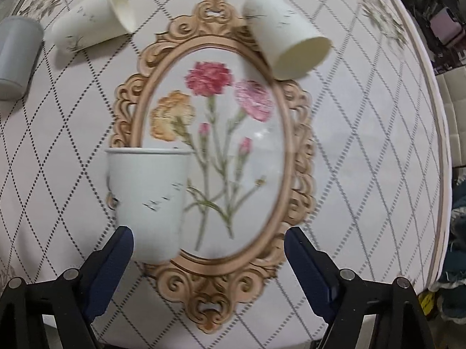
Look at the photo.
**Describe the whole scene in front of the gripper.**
A pale surface with a diamond lattice pattern has an ornate oval frame and flowers printed on it. One white cup stands upright near the middle, while other cups lie or stand near the top edge. Two dark gripper fingers reach in from the bottom, and there is dark clutter beyond the surface on the right.

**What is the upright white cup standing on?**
It is standing on the patterned surface, over the left side of the printed oval frame.

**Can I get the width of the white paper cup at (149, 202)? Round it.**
It's about 5 cm across.

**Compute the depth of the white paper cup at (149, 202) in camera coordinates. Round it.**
Around 14 cm.

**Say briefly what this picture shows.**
A two-fingered black gripper is above a flower-printed surface with several light-coloured cups on it.

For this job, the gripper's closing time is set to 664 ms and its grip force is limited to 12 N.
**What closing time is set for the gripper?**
664 ms

